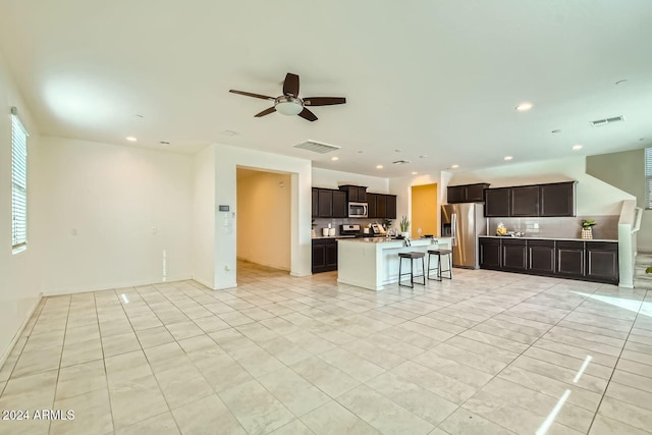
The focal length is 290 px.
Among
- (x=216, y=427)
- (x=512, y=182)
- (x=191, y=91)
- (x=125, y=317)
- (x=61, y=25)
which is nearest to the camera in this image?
(x=216, y=427)

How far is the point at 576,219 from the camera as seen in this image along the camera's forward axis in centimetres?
696

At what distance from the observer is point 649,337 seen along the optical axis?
11.0 feet

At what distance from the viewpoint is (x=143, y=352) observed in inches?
118

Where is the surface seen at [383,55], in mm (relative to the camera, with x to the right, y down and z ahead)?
(528, -1485, 2686)

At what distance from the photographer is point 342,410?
2.07 m

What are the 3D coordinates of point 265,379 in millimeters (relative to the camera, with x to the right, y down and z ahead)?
(-511, 1364, 2467)

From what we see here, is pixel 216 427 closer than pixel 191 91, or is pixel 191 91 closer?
pixel 216 427

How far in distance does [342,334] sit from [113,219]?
5179 millimetres

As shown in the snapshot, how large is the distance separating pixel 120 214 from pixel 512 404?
22.3 feet

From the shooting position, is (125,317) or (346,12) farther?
(125,317)

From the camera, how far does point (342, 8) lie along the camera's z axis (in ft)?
6.86

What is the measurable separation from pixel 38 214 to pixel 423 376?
6491mm

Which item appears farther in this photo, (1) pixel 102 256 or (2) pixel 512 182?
(2) pixel 512 182

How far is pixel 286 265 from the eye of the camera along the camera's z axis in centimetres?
800

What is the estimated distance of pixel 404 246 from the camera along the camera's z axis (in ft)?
20.3

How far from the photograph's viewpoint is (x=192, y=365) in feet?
8.94

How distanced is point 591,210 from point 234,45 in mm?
8183

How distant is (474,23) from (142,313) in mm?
5190

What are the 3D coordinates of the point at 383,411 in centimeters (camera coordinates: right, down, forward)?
(40, 136, 206)

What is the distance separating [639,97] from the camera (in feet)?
11.7

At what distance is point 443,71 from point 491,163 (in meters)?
5.65

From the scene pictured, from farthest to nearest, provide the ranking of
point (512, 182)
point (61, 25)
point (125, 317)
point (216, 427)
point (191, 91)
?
point (512, 182) → point (125, 317) → point (191, 91) → point (61, 25) → point (216, 427)
